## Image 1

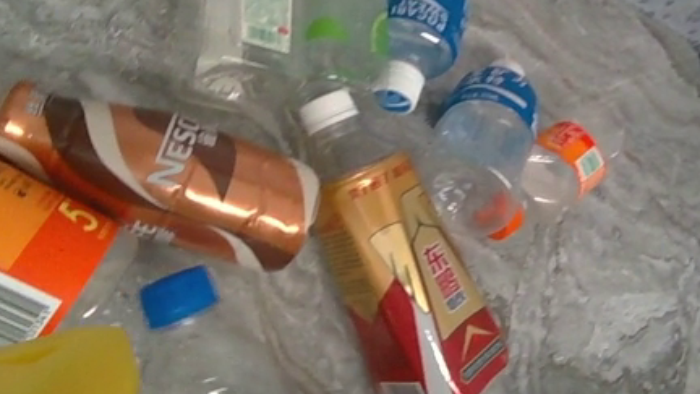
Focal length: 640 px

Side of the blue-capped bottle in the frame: right.
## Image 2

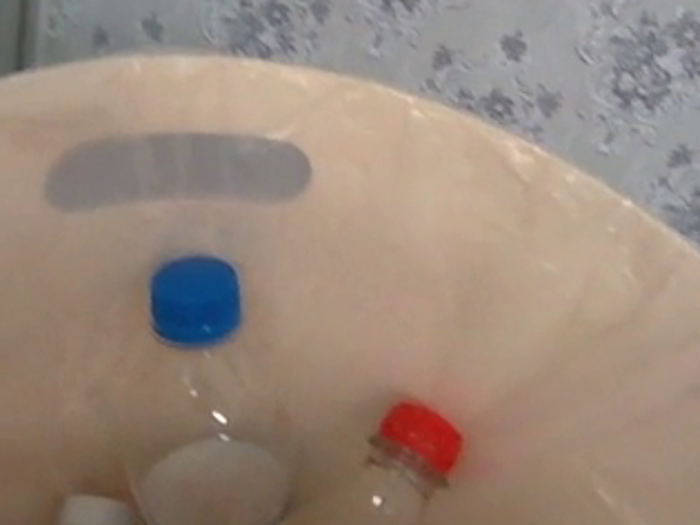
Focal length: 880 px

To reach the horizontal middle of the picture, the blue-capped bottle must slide right.
